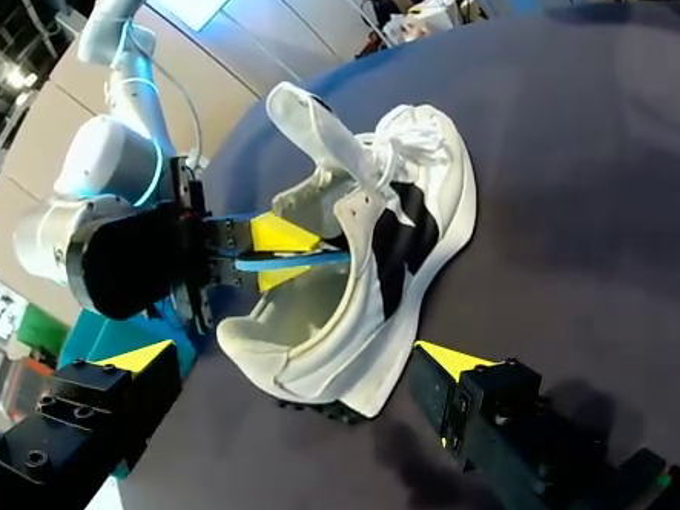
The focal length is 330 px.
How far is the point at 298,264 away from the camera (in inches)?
7.45

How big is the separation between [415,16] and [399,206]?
240.7 centimetres

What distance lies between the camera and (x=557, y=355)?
163 millimetres

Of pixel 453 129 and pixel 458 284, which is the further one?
pixel 453 129

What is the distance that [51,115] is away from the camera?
1377mm

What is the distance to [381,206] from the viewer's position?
0.696 ft

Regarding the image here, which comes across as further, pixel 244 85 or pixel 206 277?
pixel 244 85

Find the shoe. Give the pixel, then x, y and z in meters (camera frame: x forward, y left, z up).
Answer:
(384, 248), at (0.207, -0.029, 0.004)

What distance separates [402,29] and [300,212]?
2407mm

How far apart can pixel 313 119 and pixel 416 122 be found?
0.119 meters

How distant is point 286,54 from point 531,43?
234.4 cm

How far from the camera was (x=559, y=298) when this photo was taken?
0.590 feet

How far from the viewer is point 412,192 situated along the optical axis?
23.2cm

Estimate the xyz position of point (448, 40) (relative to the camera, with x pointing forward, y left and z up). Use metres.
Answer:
(0.419, -0.189, 0.335)

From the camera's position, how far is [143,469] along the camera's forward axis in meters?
0.348

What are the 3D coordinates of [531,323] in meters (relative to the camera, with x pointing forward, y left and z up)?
(0.186, -0.129, -0.047)

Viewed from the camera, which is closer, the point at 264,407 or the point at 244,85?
the point at 264,407

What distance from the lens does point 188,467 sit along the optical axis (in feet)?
0.998
